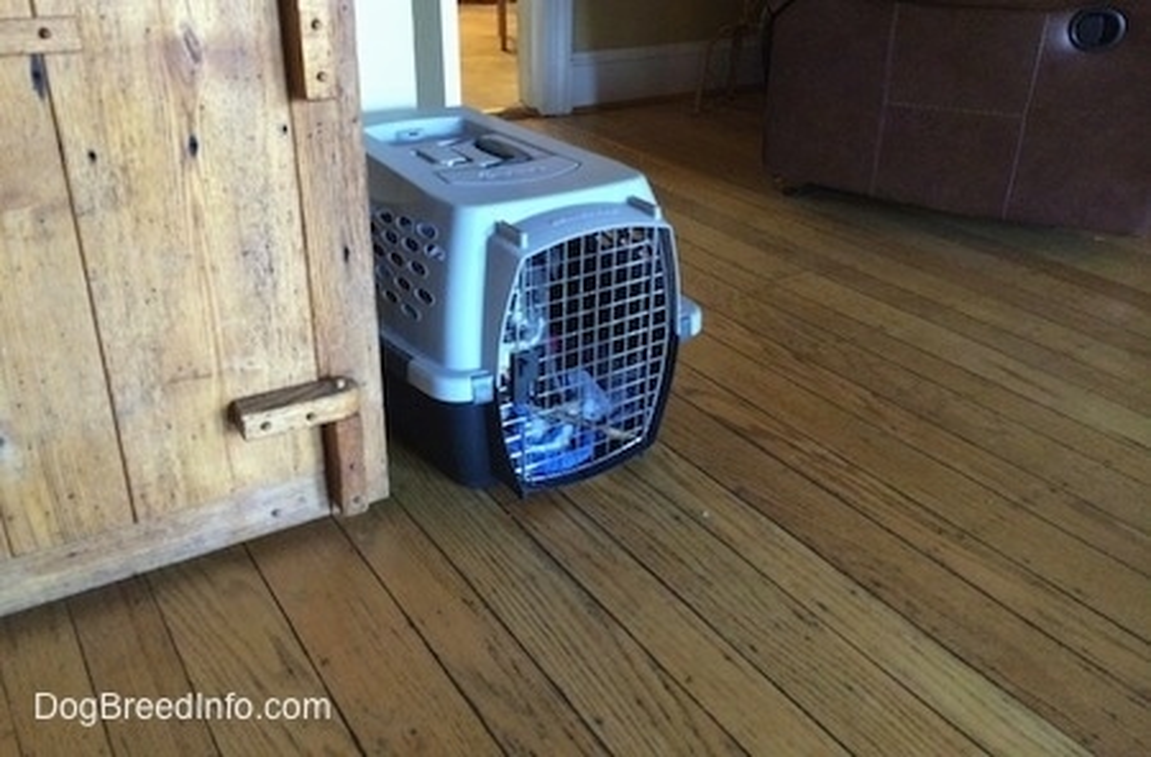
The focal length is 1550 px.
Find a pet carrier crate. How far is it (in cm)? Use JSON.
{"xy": [517, 297], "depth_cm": 208.3}
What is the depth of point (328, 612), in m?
1.981
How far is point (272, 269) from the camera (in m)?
1.965
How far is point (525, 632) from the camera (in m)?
1.960
